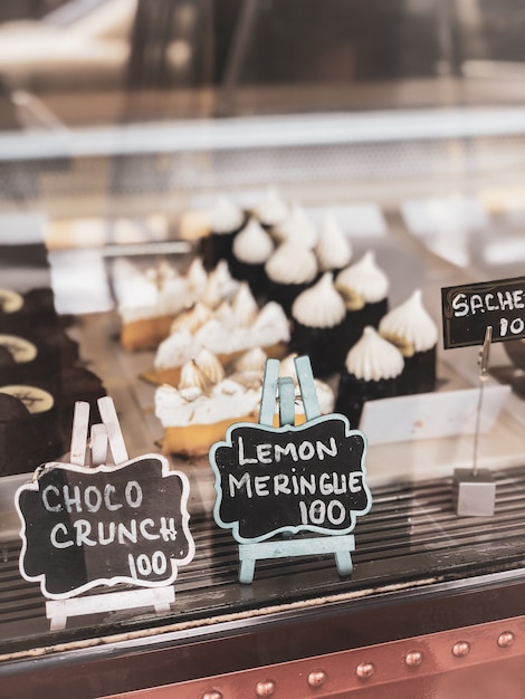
point (x=141, y=331) depth:
41.2 inches
measured depth of the light blue wooden easel located at (x=288, y=419):
27.6 inches
camera-to-white wooden easel located at (x=93, y=459) distance:
27.1 inches
distance to point (x=284, y=337) minus distance to point (x=387, y=495):
8.1 inches
less depth (the dessert label holder located at (x=103, y=524) vs point (x=39, y=433)):
The dessert label holder located at (x=103, y=524)
